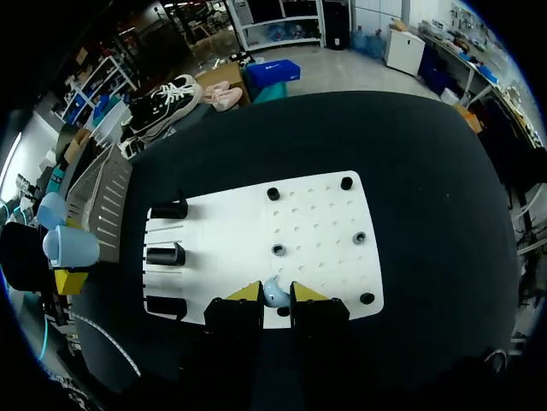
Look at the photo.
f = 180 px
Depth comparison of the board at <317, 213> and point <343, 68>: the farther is point <343, 68>.
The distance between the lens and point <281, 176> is 215 mm.
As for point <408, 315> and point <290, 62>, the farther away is point <290, 62>.
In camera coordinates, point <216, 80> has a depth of 781 mm.
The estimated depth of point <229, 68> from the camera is 821 mm.
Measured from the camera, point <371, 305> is 144 mm away.
